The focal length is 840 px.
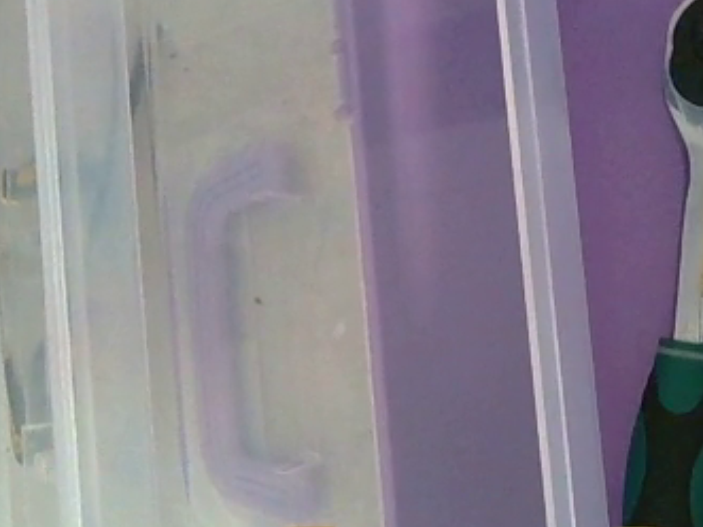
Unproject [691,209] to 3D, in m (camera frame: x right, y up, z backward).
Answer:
(0.085, 0.014, -0.201)

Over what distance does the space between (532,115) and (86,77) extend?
92 millimetres

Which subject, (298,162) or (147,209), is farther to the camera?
(147,209)

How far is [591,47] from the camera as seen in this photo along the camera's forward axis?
22.8cm

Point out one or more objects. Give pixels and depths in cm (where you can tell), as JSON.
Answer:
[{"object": "clear wall", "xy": [532, 277]}, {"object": "green-and-black handle", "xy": [678, 436], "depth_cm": 19.7}]

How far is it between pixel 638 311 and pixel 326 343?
0.373 ft

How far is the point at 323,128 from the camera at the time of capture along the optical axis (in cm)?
29.3

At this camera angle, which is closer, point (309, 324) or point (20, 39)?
point (20, 39)

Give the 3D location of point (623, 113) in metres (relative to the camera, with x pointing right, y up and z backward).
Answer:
(0.075, 0.041, -0.223)

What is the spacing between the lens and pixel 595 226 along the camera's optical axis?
228 mm

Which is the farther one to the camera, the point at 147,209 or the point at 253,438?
the point at 147,209

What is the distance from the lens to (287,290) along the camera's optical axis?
305mm

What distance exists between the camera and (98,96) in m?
0.177

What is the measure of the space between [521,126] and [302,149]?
0.171 metres

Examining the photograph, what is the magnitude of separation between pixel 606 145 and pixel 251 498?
0.184 meters

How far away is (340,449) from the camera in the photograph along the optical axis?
0.288 meters

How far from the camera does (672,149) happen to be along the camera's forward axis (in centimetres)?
21.4

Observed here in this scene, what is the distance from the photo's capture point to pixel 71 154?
16.9cm
